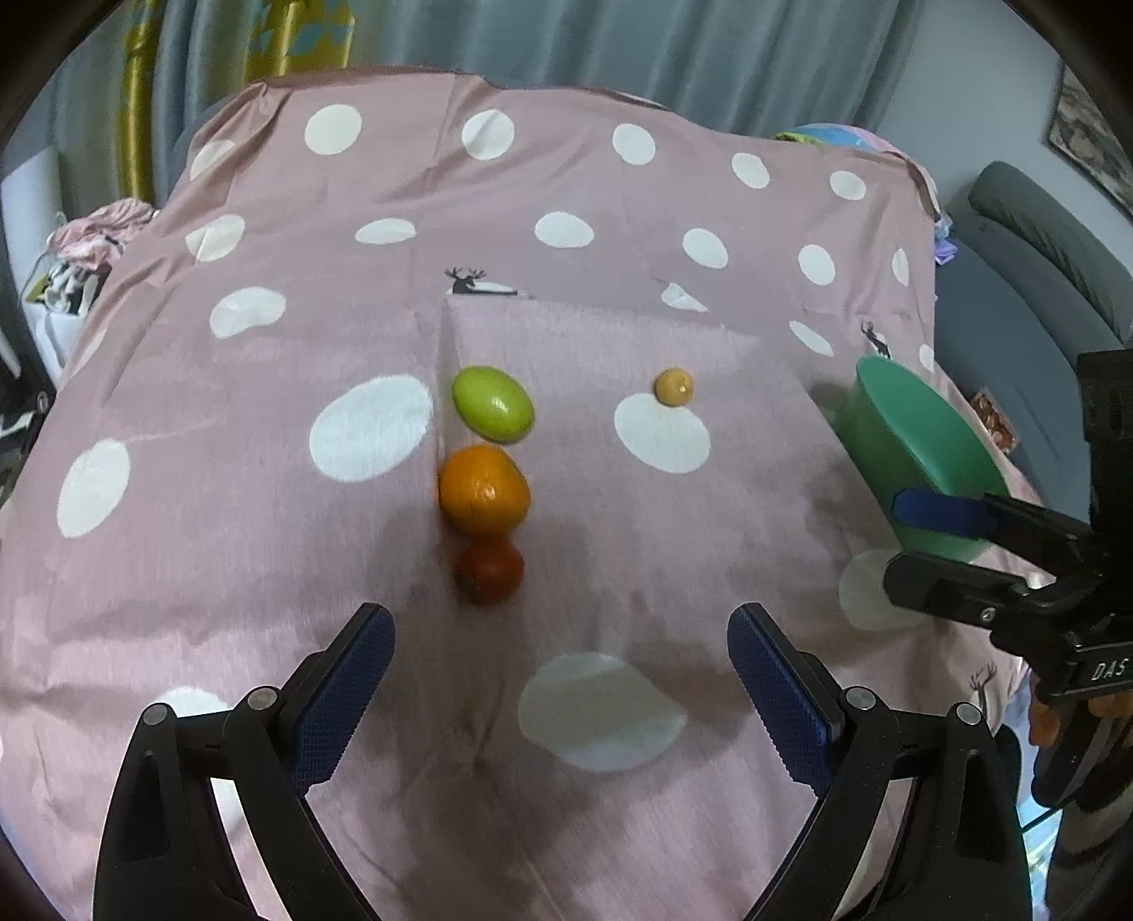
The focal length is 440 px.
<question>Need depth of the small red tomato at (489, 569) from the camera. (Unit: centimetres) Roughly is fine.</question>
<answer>18 centimetres</answer>
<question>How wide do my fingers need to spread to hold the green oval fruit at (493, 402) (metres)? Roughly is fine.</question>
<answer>0.05 metres</answer>
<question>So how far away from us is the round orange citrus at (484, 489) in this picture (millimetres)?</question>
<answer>181 millimetres</answer>
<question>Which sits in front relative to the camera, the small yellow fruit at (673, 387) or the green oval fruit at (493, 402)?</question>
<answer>the green oval fruit</answer>
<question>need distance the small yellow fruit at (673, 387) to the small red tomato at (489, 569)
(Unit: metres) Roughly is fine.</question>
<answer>0.19 metres</answer>
